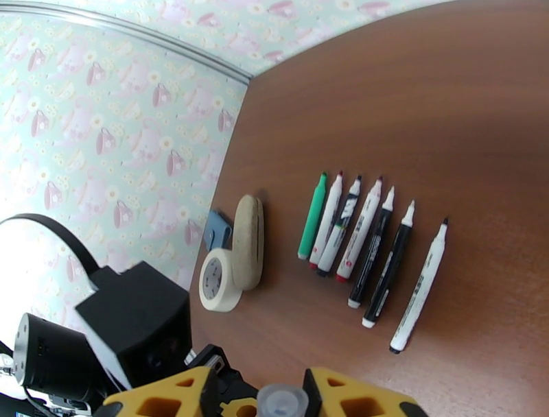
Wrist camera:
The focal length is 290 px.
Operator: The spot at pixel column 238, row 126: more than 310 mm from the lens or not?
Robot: Yes
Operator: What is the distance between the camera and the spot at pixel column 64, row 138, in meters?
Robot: Around 0.533 m
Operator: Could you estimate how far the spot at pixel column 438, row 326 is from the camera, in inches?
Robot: Around 8.8 in
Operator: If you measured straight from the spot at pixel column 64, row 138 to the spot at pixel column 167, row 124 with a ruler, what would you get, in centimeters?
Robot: Around 27.5 cm
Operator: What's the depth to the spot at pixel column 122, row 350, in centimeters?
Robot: Around 8.4 cm
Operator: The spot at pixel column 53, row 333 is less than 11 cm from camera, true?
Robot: No
